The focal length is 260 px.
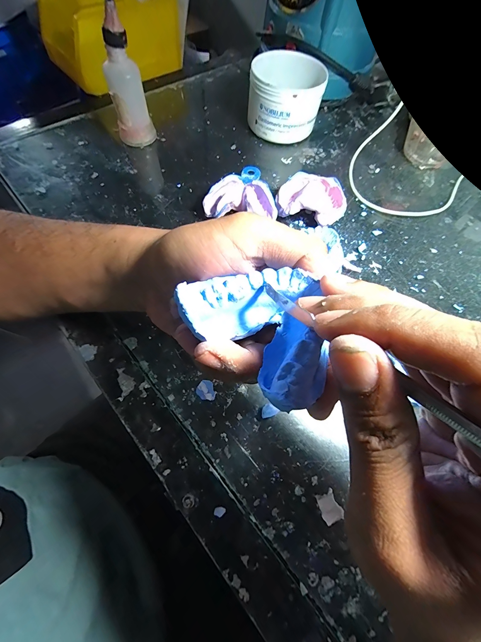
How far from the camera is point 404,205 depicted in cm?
31.9

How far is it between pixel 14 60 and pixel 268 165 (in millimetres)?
494

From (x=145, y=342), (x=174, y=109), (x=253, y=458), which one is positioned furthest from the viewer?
(x=174, y=109)

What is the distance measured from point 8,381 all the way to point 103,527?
918mm

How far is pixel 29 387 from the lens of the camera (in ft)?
3.03

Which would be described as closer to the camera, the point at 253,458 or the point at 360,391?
the point at 360,391

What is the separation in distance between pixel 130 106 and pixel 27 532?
440 millimetres

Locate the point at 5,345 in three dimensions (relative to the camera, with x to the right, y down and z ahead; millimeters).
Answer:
(-929, 95, 1041)

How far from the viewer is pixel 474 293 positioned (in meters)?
0.27

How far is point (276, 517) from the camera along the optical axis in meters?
0.18

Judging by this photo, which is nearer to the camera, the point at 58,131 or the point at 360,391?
the point at 360,391

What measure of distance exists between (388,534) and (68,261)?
0.20 meters

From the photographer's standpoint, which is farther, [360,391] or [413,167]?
[413,167]

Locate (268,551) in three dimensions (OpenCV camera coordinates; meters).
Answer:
(0.018, 0.151, 0.173)

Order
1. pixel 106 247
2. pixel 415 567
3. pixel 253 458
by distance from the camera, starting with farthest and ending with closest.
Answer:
pixel 253 458, pixel 106 247, pixel 415 567

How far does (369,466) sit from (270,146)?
0.38 meters

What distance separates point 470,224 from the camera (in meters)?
0.31

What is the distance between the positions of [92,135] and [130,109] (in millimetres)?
75

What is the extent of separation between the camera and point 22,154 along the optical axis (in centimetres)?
31.2

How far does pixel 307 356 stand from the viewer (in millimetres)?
110

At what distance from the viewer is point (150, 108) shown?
0.36 m

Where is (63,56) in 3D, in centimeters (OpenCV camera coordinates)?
(-23.9, -35.8, 35.8)

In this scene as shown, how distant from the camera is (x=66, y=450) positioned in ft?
1.24
